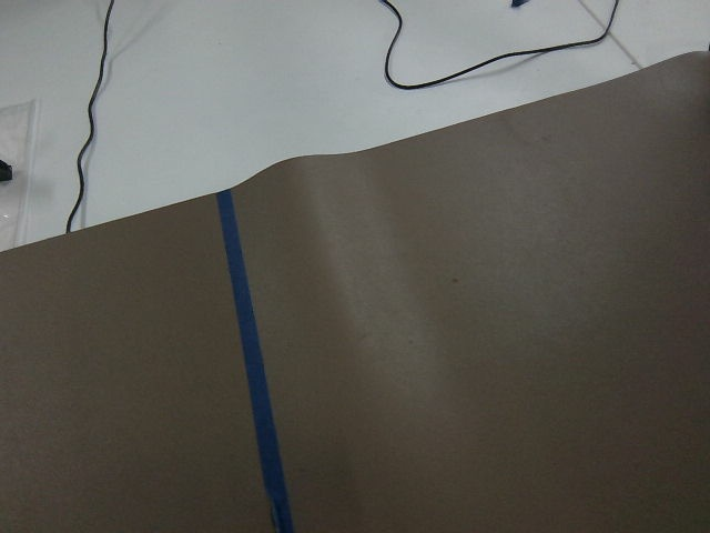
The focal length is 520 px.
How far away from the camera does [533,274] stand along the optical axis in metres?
0.294

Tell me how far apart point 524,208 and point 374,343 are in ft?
0.418

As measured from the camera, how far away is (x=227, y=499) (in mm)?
249

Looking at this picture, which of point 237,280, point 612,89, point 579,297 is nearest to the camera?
point 579,297

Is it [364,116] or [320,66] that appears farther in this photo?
[320,66]

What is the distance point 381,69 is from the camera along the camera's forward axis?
55.8 centimetres

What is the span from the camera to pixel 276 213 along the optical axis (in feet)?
1.098

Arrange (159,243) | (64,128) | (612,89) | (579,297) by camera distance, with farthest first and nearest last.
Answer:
(64,128) > (612,89) > (159,243) > (579,297)

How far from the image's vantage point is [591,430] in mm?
247

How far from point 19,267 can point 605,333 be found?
0.357 metres

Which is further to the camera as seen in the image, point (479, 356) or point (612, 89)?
point (612, 89)

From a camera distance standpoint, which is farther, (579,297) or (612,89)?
(612,89)

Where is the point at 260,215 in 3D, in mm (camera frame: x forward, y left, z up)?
(336, 62, 35)

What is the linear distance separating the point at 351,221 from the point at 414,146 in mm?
75

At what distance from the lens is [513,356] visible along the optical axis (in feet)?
0.887

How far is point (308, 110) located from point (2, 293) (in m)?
0.328

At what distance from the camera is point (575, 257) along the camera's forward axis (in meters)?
0.297

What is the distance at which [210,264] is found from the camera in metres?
0.320

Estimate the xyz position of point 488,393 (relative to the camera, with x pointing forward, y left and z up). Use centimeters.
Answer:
(26.2, -6.8, -6.3)

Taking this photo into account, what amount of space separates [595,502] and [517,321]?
3.66 inches

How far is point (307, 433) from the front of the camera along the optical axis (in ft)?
0.856

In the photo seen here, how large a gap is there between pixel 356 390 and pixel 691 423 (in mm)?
161

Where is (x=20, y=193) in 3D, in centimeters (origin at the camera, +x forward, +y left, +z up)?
(51.2, 33.3, 7.6)
